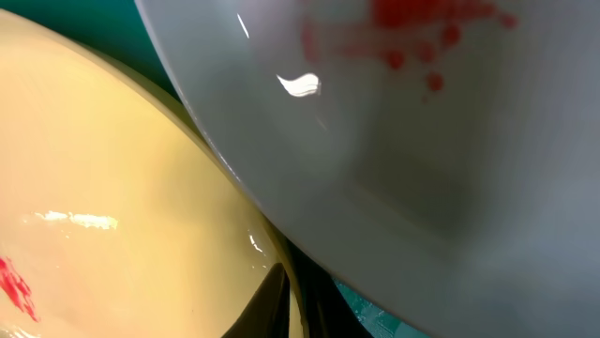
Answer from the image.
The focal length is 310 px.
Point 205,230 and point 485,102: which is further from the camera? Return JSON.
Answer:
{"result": "point 205,230"}
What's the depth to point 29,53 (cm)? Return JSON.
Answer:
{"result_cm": 9.6}
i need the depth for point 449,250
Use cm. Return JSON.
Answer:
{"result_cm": 8.9}
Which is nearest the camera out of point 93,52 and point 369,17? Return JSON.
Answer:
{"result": "point 369,17"}
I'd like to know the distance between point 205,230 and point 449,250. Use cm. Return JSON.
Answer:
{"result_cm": 7.8}
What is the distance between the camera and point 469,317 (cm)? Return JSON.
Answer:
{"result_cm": 9.0}
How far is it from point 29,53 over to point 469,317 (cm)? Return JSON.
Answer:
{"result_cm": 15.9}
